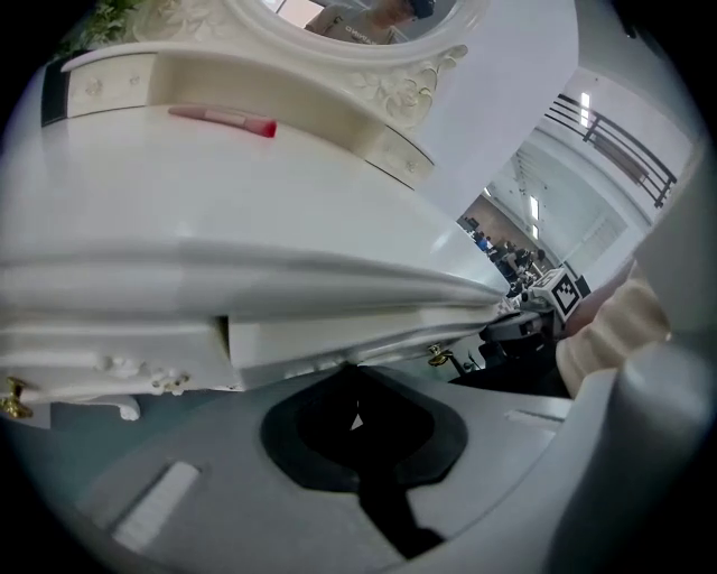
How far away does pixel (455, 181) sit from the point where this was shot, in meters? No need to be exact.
Around 0.57 meters.
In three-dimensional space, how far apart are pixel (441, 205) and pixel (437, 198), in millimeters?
About 63 millimeters, straight-line.
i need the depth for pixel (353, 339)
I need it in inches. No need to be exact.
It's 4 inches away.
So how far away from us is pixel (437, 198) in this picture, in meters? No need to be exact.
Depth: 0.62 meters.
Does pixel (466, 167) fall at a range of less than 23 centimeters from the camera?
No
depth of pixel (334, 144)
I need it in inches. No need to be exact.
10 inches.
